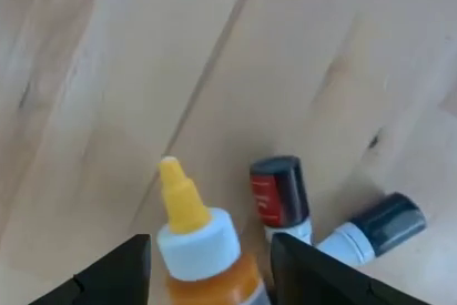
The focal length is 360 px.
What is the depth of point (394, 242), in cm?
14.1
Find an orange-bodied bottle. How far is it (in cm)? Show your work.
Location: (216, 286)
Edges: (169, 290), (254, 262)
Size in pixels = √((254 − 169)² + (290 − 262)²) = 89 px
Real size ≈ 3.2 cm
Distance from the camera = focal length × real size / size in pixels = 360 × 3.2 / 89 = 12.9 cm
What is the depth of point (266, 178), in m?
0.130
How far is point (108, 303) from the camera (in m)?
0.066
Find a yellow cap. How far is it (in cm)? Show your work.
Location: (186, 211)
Edges: (176, 159), (191, 230)
Size in pixels = √((191 − 176)² + (230 − 159)²) = 73 px
Real size ≈ 2.4 cm
Distance from the camera = focal length × real size / size in pixels = 360 × 2.4 / 73 = 11.8 cm
